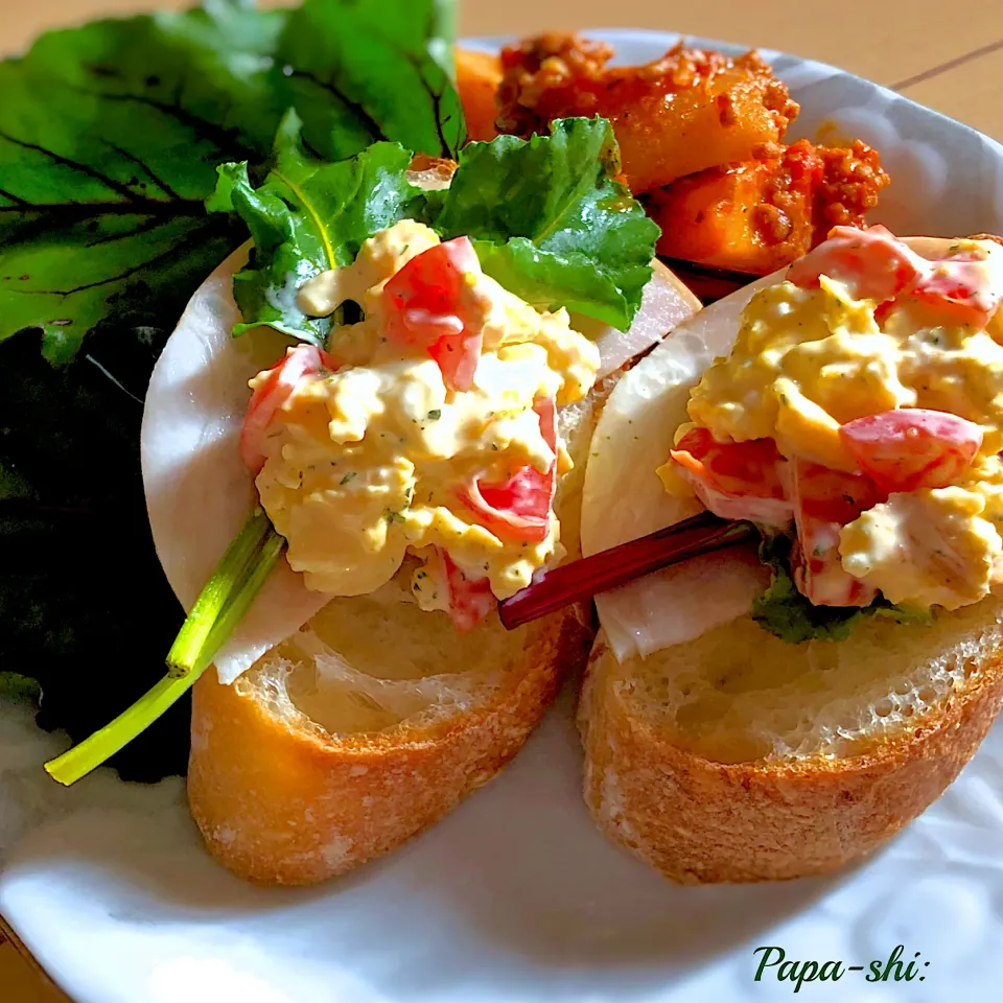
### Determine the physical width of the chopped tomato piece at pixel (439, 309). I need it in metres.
0.012

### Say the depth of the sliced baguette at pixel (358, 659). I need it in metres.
0.238

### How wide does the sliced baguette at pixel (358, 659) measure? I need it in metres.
0.062

